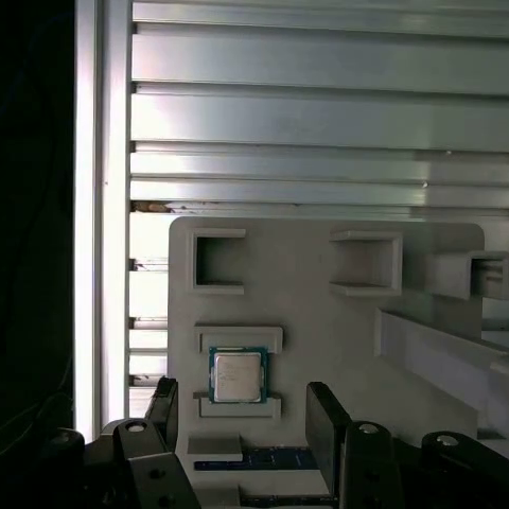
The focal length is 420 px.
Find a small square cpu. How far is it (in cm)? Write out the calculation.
Position in the image: (238, 376)
Endpoints: (209, 374), (266, 374)
Size in pixels = 266 - 209 = 57 px
Physical size ~ 3.7 cm
Distance = focal length * physical size / size in pixels = 420 * 3.7 / 57 = 27.3 cm
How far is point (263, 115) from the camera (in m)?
0.287
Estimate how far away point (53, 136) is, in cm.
110.1
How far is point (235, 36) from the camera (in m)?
0.283
